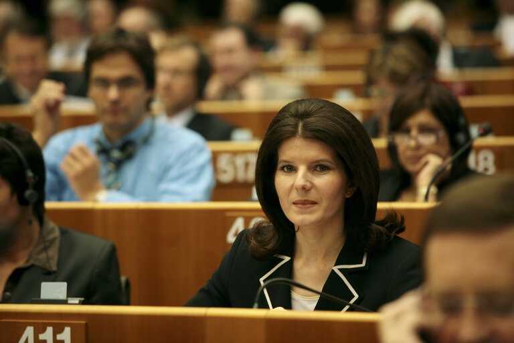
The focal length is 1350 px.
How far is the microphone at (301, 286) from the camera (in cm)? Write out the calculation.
Edges: (252, 307), (373, 311)
True size across the line of sight ≈ 29.8 cm
Apparent size = √((373 − 252)² + (311 − 307)²) = 121 px
Distance = focal length × true size ÷ apparent size = 1350 × 29.8 ÷ 121 = 332.5 cm
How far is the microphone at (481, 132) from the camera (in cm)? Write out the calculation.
Edges: (491, 125), (423, 199)
True size across the line of sight ≈ 40.3 cm
Apparent size = √((491 − 423)² + (199 − 125)²) = 100 px
Distance = focal length × true size ÷ apparent size = 1350 × 40.3 ÷ 100 = 544.0 cm
